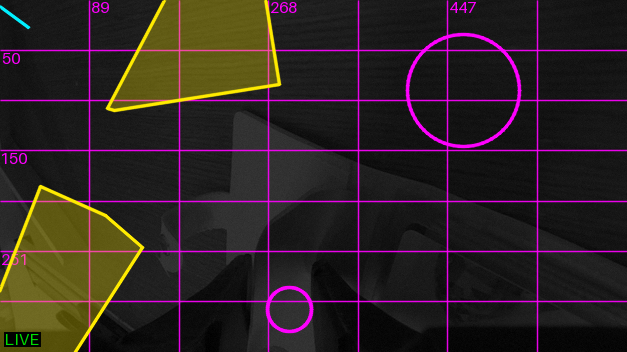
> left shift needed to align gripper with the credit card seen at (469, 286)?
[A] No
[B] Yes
A
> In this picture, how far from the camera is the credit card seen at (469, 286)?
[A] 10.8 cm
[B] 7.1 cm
A
